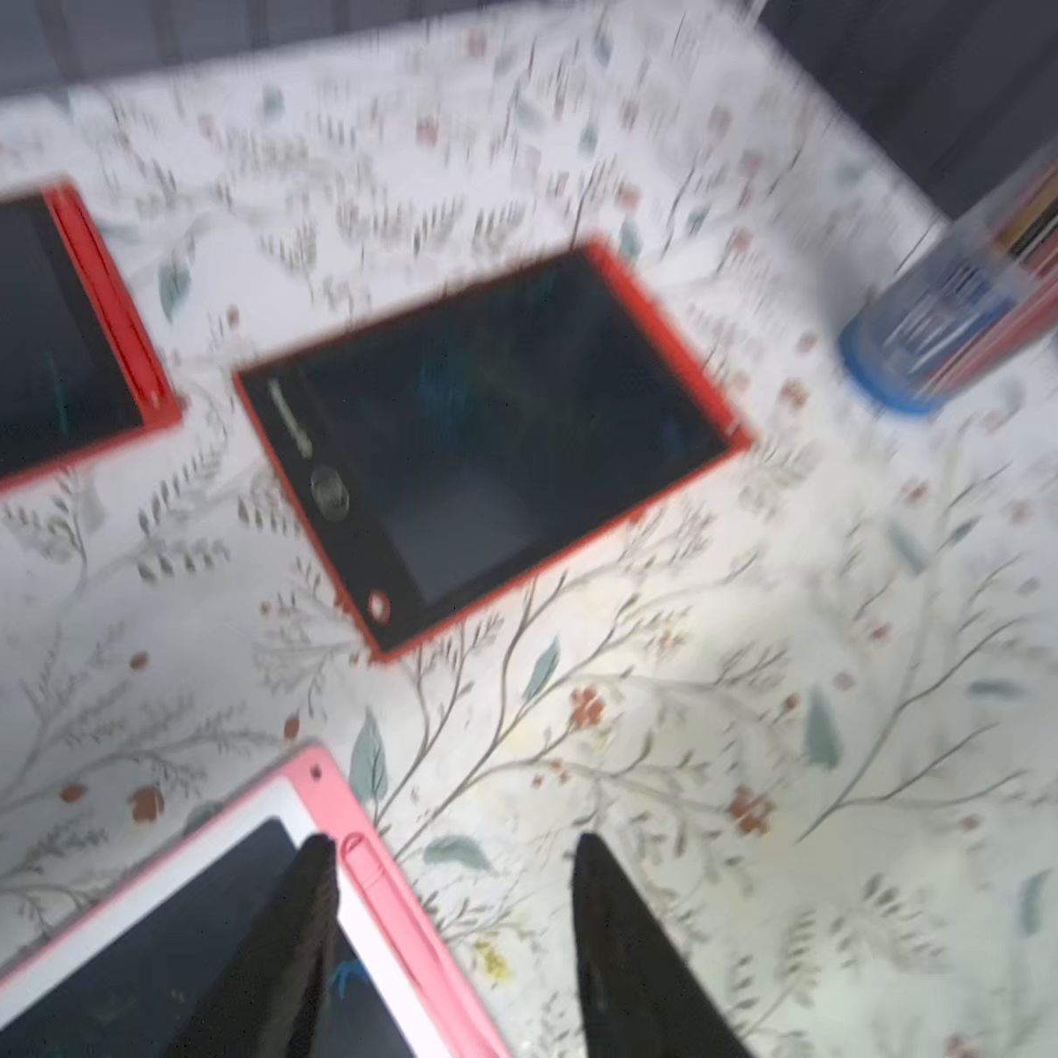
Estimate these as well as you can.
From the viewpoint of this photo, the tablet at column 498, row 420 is 286 mm away.
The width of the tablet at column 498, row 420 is 138 mm.
